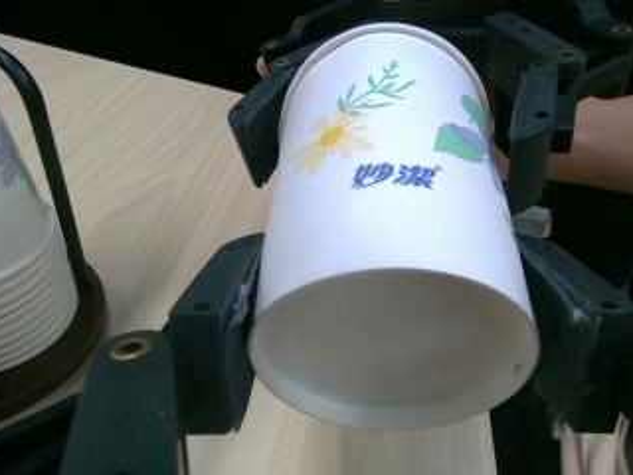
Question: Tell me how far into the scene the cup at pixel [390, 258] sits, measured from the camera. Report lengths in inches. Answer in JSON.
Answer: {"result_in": 2.5}

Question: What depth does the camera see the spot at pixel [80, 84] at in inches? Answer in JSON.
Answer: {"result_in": 17.3}

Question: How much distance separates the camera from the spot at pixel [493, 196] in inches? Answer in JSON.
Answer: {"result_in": 3.3}

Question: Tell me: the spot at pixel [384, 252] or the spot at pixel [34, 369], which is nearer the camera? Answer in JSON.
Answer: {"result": "spot at pixel [384, 252]"}

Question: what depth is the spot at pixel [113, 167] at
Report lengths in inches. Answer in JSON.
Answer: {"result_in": 13.5}

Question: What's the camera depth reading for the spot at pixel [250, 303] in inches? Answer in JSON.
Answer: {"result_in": 3.2}

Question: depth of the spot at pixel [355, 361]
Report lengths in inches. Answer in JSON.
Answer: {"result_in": 3.2}

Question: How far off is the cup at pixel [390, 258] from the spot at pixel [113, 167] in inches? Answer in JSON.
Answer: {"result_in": 13.0}

